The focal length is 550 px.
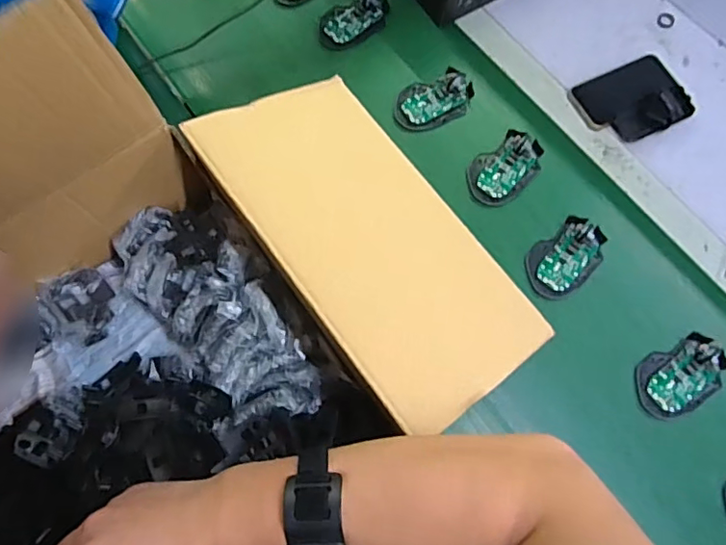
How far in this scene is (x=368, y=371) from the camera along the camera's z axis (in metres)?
0.421

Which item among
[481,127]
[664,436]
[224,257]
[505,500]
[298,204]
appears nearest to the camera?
[505,500]

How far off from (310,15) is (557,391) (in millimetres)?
633

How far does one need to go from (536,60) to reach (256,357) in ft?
1.956

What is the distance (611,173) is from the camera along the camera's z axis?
0.746 meters

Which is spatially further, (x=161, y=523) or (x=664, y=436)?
(x=664, y=436)

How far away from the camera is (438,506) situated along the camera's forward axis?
1.070ft

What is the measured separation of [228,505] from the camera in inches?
13.49

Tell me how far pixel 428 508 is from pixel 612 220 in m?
0.511

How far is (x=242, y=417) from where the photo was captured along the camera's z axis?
19.72 inches

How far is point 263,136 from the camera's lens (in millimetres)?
498

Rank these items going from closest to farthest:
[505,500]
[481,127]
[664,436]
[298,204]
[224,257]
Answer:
[505,500] → [298,204] → [224,257] → [664,436] → [481,127]

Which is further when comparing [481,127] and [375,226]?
[481,127]

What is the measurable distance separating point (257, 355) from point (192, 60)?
49.6 centimetres

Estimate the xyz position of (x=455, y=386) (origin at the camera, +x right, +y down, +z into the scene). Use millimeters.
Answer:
(75, 92, 439)

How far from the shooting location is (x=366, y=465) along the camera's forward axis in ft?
1.129

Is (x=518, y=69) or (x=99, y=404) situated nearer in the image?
(x=99, y=404)

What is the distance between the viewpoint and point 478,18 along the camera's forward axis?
0.815 meters

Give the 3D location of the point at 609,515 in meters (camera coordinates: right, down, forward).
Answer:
(0.132, 0.130, 0.292)

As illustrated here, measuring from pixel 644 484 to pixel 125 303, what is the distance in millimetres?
615

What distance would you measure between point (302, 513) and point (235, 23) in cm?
71.2

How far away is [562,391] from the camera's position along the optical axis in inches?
25.82

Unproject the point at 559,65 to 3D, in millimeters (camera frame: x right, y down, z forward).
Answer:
(285, -299, 791)
